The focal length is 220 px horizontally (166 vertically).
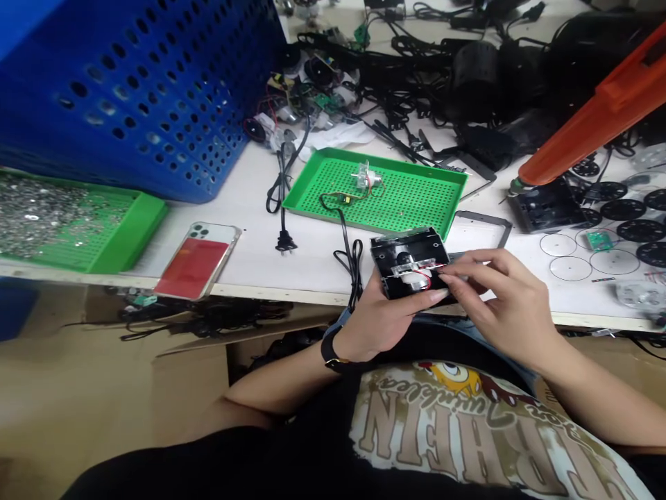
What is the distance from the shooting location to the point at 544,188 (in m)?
0.270

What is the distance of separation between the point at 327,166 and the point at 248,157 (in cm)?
14.5

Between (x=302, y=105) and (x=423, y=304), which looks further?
(x=302, y=105)

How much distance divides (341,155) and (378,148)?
0.071 metres

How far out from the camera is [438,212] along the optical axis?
0.316m

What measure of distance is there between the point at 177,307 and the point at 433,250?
74.7cm

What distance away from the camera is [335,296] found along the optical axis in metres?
0.326

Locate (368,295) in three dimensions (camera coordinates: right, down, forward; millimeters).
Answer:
(36, 60, 224)

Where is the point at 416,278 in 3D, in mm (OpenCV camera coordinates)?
(82, 38, 210)

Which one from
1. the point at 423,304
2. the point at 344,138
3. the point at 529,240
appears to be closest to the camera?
the point at 423,304

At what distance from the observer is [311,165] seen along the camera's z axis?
0.380 m

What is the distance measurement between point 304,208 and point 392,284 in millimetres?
233

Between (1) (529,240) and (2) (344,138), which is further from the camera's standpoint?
(2) (344,138)

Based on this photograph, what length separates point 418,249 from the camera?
0.229 metres

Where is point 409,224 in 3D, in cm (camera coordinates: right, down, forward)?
(11.5, -5.2, 32.2)

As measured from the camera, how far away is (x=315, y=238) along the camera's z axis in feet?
1.197

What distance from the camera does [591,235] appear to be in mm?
240

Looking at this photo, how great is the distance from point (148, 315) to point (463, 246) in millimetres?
849

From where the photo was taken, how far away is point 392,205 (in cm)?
33.7

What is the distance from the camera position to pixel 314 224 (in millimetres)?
372

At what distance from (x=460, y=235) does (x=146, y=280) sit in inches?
18.79

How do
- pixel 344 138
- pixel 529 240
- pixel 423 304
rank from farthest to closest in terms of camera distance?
pixel 344 138
pixel 529 240
pixel 423 304
